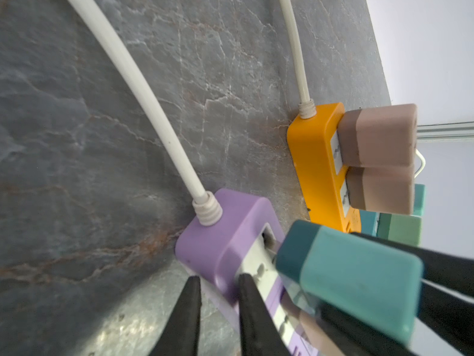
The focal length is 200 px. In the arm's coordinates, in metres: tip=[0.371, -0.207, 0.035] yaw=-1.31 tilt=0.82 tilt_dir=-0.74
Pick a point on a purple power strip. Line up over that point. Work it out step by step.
Purple power strip: pixel (211, 249)
Going straight down, the gripper lands at: (212, 289)
Offset right in the picture ≈ 0.000 m
Offset up in the picture ≈ 0.018 m
Picture right, in the arm's axes = (cos(yaw), sin(yaw)) = (cos(-1.31), sin(-1.31)) = (0.258, -0.966)
Picture up, in the arm's axes = (-sin(yaw), cos(yaw)) = (0.966, 0.258)
Move = offset right · picture right + offset up · picture up = 0.000 · (0.258, -0.966) + 0.018 · (0.966, 0.258) = (0.017, 0.005) m
Target = tip + move = (0.371, -0.207) + (0.017, 0.005) = (0.388, -0.202) m
Length of the move = √(0.017² + 0.005²) = 0.018 m
Lined up already (within 0.02 m)? 0.018 < 0.02, so yes
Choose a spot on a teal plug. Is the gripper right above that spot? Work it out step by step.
Teal plug: pixel (362, 275)
Going straight down, the gripper lands at: (212, 289)
Offset right in the picture ≈ 0.023 m
Offset up in the picture ≈ 0.019 m
Picture right, in the arm's axes = (cos(yaw), sin(yaw)) = (cos(-1.31), sin(-1.31)) = (0.258, -0.966)
Picture up, in the arm's axes = (-sin(yaw), cos(yaw)) = (0.966, 0.258)
Move = offset right · picture right + offset up · picture up = 0.023 · (0.258, -0.966) + 0.019 · (0.966, 0.258) = (0.024, -0.017) m
Target = tip + move = (0.371, -0.207) + (0.024, -0.017) = (0.395, -0.224) m
Length of the move = √(0.024² + (-0.017)²) = 0.029 m
Lined up (within 0.02 m)? 0.029 ≥ 0.02, so no
